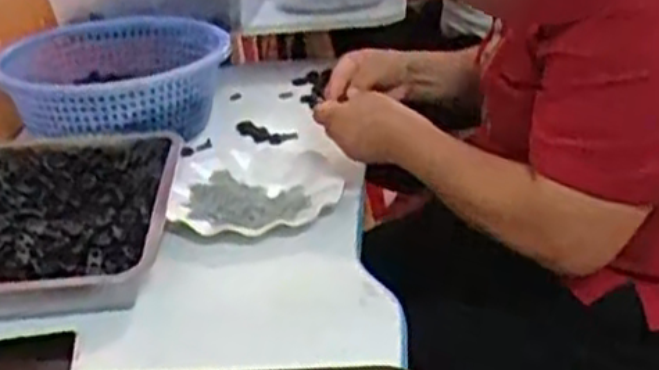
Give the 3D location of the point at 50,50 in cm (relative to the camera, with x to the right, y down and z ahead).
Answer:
(-39.1, -18.9, 137.1)

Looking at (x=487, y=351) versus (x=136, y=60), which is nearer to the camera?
(x=487, y=351)

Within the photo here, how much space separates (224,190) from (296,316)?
198 millimetres

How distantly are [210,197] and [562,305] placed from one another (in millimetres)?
372

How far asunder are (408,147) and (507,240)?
13.6 centimetres

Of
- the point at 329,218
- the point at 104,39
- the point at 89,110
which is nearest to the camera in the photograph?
the point at 329,218

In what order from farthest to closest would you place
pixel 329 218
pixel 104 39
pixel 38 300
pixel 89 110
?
pixel 104 39
pixel 89 110
pixel 329 218
pixel 38 300

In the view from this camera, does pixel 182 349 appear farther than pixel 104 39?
No

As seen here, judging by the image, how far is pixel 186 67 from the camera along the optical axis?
52.40 inches

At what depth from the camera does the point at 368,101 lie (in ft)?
3.128

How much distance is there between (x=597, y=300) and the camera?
857 mm

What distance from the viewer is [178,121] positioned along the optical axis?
115.5 centimetres

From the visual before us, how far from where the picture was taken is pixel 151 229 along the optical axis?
36.12 inches

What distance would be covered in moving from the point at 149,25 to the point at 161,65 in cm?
6.3

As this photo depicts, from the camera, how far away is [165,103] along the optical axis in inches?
44.86

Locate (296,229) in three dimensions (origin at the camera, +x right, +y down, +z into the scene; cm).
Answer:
(-3.2, 4.2, 92.3)

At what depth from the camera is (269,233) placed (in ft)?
3.014

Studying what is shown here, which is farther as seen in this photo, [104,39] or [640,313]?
[104,39]

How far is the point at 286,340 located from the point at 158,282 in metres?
0.138

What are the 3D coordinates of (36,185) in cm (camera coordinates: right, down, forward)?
(-30.8, 0.0, 103.1)

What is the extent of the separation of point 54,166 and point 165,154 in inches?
4.75

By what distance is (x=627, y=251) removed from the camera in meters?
0.817

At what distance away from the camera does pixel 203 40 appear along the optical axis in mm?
1291
